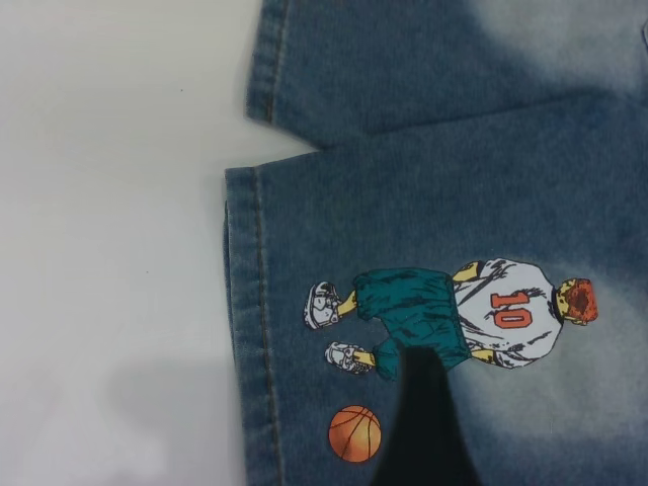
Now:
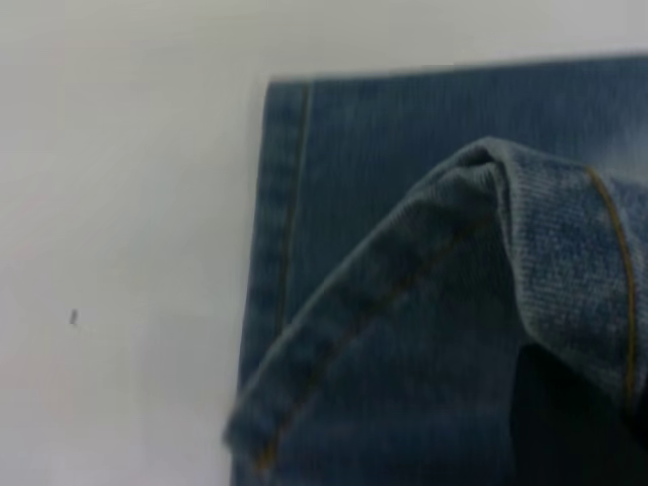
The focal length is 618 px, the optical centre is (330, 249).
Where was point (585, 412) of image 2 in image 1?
on the gripper
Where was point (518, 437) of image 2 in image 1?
on the gripper
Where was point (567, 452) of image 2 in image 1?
on the gripper
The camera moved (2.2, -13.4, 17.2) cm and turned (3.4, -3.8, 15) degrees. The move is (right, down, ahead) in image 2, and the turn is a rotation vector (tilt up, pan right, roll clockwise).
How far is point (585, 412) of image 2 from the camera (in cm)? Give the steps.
In image 1: it moves with the camera, so can't triangulate
Estimated depth ≈ 10.0 cm
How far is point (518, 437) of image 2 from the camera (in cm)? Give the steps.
In image 1: it moves with the camera, so can't triangulate
Estimated depth ≈ 12.1 cm
